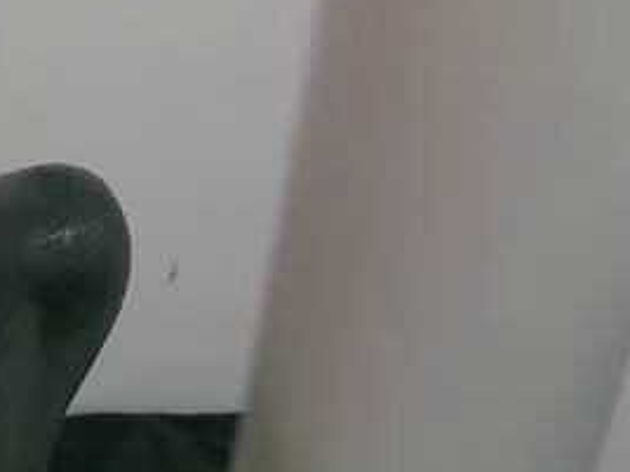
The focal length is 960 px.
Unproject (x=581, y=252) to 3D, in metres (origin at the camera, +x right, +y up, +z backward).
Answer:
(0.024, -0.001, -0.087)

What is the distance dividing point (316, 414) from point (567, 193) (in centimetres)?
3.1

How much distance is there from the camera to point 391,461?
90 mm

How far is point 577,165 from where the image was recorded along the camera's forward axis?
0.273ft

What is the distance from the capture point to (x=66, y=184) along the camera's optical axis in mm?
90

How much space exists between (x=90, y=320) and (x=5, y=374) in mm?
17

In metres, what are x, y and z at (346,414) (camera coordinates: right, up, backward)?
(0.003, -0.016, -0.090)

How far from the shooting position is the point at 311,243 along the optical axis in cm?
9.3

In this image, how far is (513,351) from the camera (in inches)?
3.46

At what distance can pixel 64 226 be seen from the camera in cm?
8.5

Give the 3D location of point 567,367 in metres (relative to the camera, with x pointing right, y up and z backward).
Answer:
(0.024, -0.012, -0.091)

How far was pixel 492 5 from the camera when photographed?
0.256ft

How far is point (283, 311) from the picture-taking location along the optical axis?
9.7cm

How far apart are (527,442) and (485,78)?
0.115 ft

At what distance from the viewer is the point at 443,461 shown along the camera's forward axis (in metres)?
0.09
